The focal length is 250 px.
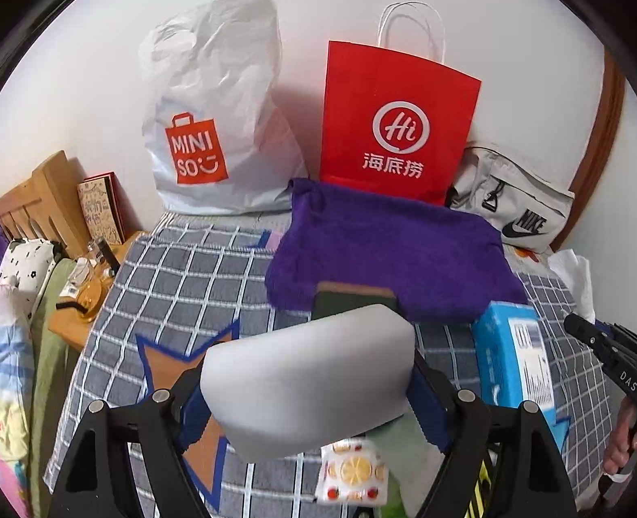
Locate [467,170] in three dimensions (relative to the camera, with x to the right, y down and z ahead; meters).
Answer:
(0.276, -0.171, 0.386)

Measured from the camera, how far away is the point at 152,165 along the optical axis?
0.304m

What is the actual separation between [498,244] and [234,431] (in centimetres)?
44.5

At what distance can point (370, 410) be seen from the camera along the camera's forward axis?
0.089 m

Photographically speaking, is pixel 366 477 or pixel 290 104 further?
pixel 290 104

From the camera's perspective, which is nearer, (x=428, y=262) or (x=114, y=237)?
(x=428, y=262)

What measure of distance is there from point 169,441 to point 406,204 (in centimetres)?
41.9

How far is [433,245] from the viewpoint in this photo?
1.215 ft

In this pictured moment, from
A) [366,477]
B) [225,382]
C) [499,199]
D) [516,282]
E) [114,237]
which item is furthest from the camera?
[114,237]

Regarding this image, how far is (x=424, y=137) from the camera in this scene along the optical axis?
319mm

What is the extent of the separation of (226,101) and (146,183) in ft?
1.452

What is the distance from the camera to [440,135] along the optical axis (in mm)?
313

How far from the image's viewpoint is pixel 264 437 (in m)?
0.078

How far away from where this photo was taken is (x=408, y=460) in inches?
5.75

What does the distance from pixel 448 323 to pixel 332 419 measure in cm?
24.8

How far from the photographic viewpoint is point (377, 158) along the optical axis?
1.168 ft

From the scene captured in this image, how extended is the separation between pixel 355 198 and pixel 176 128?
28.5 centimetres

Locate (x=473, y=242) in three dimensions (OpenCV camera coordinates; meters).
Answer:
(0.271, -0.034, 0.375)

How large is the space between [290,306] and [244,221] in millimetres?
172

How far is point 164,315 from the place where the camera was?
249 mm

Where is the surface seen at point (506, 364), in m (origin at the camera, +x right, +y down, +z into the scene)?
(0.195, 0.103, 0.185)

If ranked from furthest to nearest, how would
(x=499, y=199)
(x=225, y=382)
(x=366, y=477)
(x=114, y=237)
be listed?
1. (x=114, y=237)
2. (x=499, y=199)
3. (x=366, y=477)
4. (x=225, y=382)

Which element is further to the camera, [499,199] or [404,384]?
[499,199]
